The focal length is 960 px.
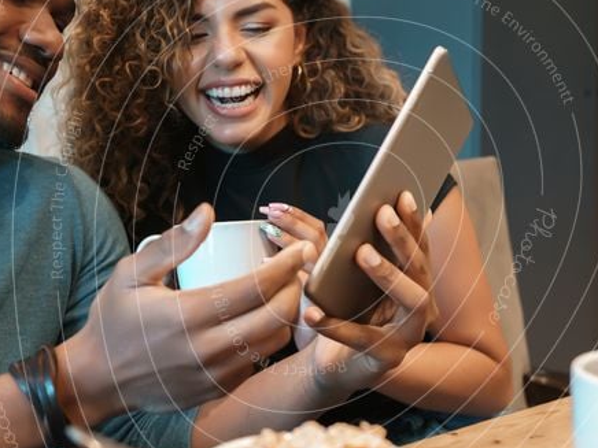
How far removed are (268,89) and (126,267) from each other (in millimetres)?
254

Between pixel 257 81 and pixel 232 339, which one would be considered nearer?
pixel 232 339

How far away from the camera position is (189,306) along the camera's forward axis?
384 millimetres

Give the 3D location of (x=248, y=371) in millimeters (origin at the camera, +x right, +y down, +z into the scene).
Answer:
(-29, 86, 555)

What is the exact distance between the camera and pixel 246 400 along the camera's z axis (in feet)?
1.68

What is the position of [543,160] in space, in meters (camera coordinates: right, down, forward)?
(0.29, -0.07, 1.11)

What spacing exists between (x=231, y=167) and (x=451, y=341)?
19 centimetres

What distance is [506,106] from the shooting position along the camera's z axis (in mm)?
1047

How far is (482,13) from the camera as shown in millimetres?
887

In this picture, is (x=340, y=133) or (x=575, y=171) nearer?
(x=340, y=133)

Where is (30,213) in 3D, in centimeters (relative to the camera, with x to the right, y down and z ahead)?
(-14, -1, 52)

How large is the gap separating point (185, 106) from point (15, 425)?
292mm

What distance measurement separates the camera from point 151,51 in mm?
600

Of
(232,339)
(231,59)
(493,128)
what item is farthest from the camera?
(493,128)

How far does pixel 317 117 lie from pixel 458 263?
5.5 inches

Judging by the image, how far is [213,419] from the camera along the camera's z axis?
517 mm

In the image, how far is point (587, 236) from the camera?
1122 mm

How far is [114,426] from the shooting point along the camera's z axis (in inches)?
20.9

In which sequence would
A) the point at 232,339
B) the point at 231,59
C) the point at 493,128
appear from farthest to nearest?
the point at 493,128 → the point at 231,59 → the point at 232,339

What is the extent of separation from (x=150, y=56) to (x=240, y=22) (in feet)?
0.20

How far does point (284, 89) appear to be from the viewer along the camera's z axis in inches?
25.3

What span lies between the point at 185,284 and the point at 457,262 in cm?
26

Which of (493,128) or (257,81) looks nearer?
(257,81)
